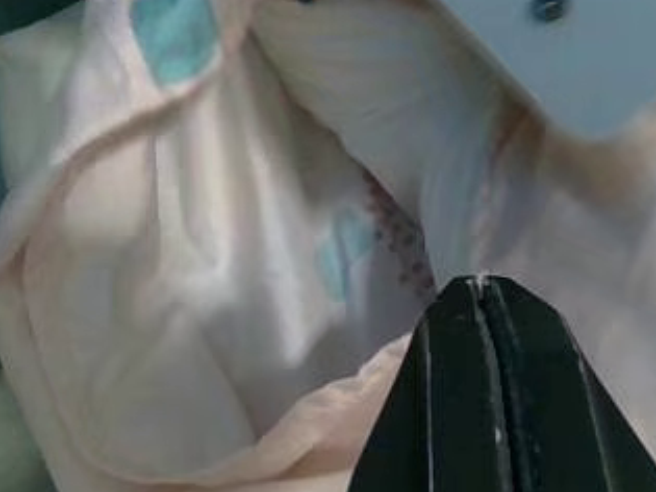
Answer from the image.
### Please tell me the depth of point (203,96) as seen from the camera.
20.8 cm

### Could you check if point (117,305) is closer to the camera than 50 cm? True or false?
true

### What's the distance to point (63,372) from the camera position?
20.2 cm

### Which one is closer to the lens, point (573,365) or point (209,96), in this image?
point (573,365)

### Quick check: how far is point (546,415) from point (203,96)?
14.8 cm

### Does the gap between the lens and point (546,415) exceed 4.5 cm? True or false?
true

